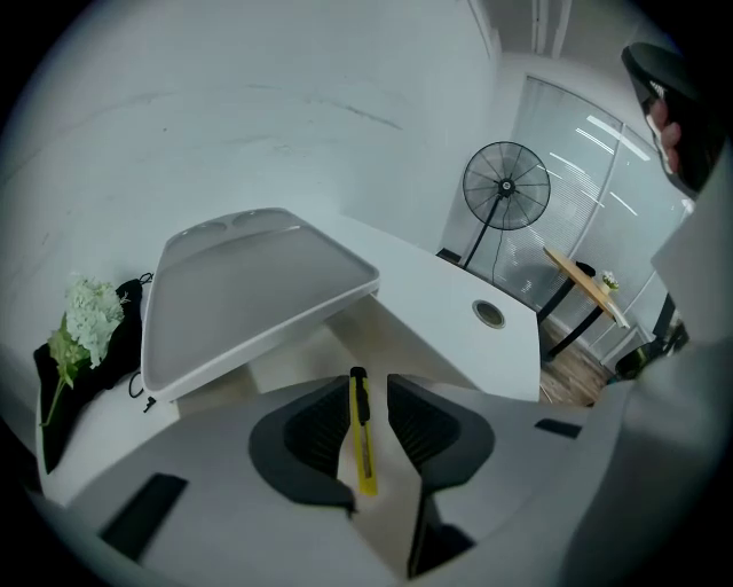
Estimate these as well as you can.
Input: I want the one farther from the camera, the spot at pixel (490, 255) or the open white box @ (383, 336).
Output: the spot at pixel (490, 255)
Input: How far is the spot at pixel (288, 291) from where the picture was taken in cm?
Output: 13 cm
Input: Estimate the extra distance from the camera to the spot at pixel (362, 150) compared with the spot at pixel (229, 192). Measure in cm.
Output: 19 cm
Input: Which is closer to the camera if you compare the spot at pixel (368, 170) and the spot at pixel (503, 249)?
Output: the spot at pixel (368, 170)
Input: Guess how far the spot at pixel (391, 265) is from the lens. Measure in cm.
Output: 34 cm
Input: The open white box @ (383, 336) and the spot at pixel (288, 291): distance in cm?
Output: 10 cm
